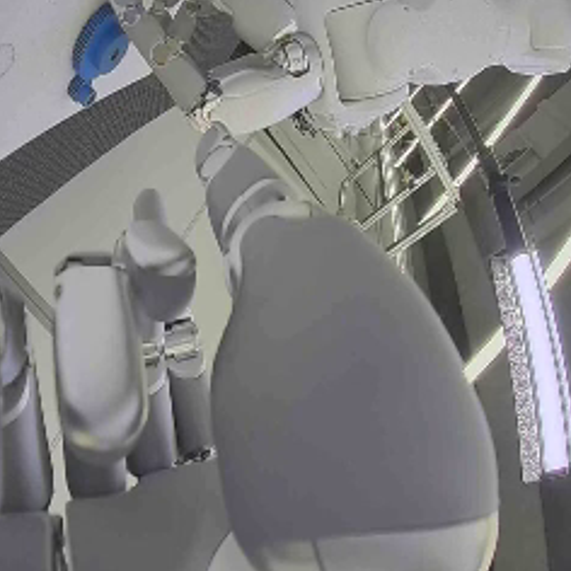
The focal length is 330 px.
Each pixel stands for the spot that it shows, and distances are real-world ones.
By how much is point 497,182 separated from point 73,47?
766mm

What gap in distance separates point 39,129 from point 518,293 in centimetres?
75.6

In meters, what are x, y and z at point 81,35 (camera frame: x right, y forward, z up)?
(-0.150, 0.184, 0.153)

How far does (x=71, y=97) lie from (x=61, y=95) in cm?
1.0

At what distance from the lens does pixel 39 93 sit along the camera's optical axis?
0.617ft

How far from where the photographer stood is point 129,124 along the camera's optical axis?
0.455 m

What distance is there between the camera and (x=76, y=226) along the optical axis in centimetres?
102.3

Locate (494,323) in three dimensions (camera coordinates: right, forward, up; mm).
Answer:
(1369, 1918, -205)

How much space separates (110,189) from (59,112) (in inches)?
40.14

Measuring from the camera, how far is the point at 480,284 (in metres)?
2.116

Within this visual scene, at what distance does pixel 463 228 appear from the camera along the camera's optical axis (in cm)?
238.8

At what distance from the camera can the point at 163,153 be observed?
1.274 m

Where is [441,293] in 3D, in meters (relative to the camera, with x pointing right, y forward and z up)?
(1.115, 2.214, -0.056)

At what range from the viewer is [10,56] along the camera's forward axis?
5.25 inches

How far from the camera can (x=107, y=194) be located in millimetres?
1111

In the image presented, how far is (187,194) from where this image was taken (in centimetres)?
129.4
